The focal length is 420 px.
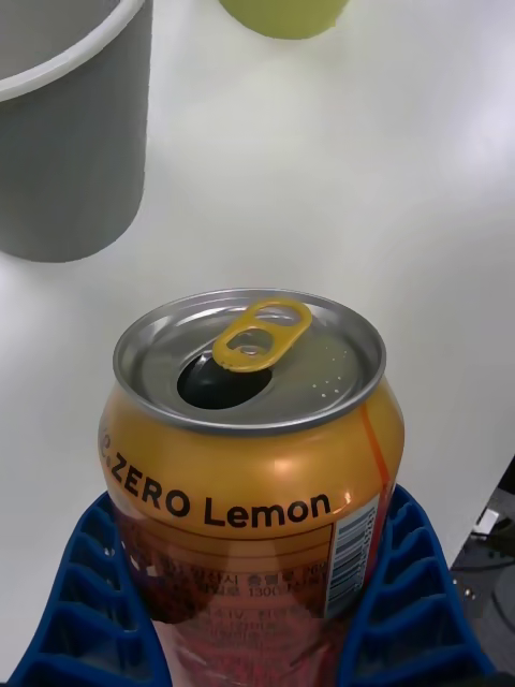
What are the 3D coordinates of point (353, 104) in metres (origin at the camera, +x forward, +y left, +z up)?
(0.445, -0.104, 0.257)

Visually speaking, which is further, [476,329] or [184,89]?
[476,329]

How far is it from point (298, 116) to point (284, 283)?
0.588 ft

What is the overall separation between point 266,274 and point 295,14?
25.8 centimetres

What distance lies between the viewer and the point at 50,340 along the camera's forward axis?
347mm

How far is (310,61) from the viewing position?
44.2 cm

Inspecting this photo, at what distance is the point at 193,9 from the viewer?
1.385 ft

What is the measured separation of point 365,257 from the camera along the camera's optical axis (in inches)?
16.65

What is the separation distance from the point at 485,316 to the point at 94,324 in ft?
1.284

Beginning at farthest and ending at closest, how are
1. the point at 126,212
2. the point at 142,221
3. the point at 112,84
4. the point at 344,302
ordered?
the point at 344,302
the point at 142,221
the point at 126,212
the point at 112,84

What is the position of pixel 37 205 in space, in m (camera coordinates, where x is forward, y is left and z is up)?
(0.245, 0.128, 0.082)

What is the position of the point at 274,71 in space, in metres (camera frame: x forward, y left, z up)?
(0.431, -0.019, 0.283)

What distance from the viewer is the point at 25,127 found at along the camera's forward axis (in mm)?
173

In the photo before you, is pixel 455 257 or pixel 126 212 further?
pixel 455 257

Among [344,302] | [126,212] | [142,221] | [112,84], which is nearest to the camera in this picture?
[112,84]

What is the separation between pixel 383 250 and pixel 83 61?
1.102ft

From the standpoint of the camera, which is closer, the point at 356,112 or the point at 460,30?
the point at 356,112

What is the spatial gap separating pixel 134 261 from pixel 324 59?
0.302 metres

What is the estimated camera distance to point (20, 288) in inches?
13.71

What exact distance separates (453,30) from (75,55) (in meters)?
0.516

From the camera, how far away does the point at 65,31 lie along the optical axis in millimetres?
316

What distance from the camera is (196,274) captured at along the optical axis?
38.2cm

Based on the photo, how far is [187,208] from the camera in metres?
0.390
